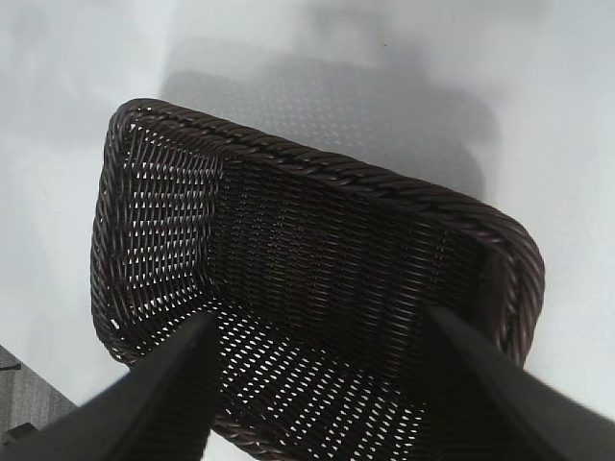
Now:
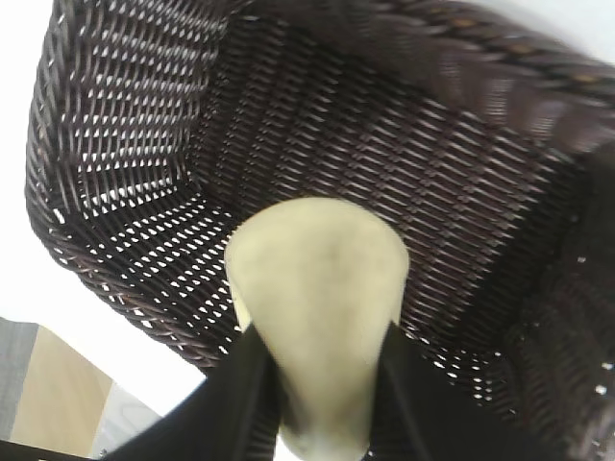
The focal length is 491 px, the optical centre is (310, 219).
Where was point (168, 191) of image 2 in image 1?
[194, 295]
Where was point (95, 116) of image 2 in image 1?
[134, 249]
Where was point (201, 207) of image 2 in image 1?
[219, 304]
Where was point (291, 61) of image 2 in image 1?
[266, 188]
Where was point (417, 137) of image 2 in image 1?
[358, 229]
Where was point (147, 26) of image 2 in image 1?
[163, 182]
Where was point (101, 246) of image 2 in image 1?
[144, 342]
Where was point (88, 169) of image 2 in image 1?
[134, 287]
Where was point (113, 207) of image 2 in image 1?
[153, 313]
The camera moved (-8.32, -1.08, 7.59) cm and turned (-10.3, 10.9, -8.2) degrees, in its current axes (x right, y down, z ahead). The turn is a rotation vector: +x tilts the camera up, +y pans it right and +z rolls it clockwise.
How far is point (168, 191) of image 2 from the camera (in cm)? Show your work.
In image 1: (194, 295)
Lens distortion: small
Corrected for the turn = (194, 295) rotated by (10.3, -10.9, 8.2) degrees = (87, 183)
Disparity in x = 87 - 168 = -81 px
Pixels from centre = 87 - 310 = -223 px
Depth = (focal length * move right - pixels from centre * move ahead) / disparity = (491 * (-8.32) - (-223) * 7.59) / (-81) = (-4085.12 - (-1692.57)) / (-81) = -2392.55 / (-81) = 29.5 cm
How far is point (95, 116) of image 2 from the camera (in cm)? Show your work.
In image 1: (134, 249)
Lens distortion: small
Corrected for the turn = (134, 249) rotated by (10.3, -10.9, 8.2) degrees = (21, 124)
Disparity in x = 21 - 95 = -74 px
Pixels from centre = 21 - 310 = -289 px
Depth = (focal length * move right - pixels from centre * move ahead) / disparity = (491 * (-8.32) - (-289) * 7.59) / (-74) = (-4085.12 - (-2193.51)) / (-74) = -1891.61 / (-74) = 25.6 cm
